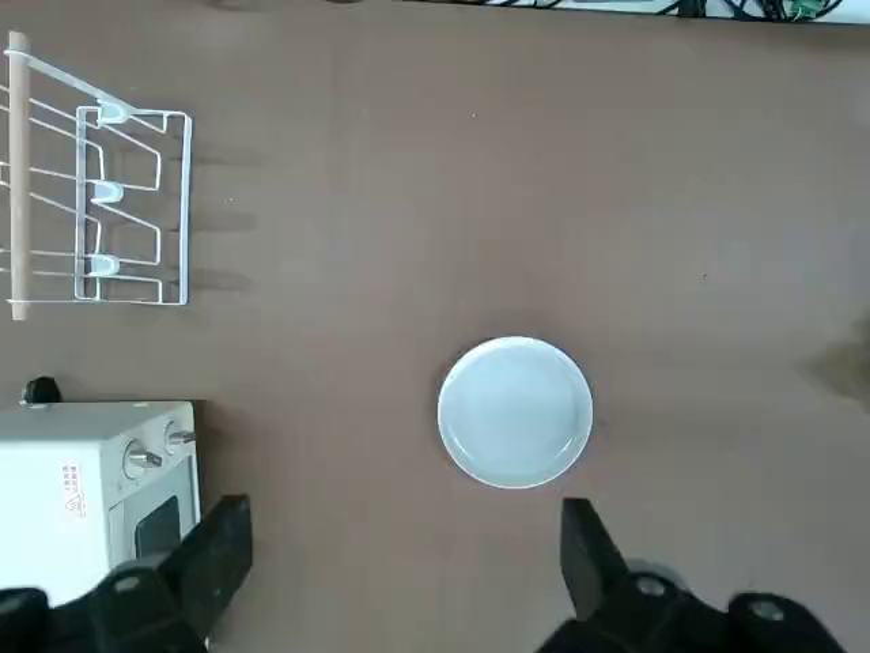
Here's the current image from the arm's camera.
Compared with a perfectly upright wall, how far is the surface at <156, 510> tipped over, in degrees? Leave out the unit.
4
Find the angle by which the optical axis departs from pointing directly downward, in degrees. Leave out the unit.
4
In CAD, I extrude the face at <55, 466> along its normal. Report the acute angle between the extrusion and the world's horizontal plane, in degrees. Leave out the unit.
90
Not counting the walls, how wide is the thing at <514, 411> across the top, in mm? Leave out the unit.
169
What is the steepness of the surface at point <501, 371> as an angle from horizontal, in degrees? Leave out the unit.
3
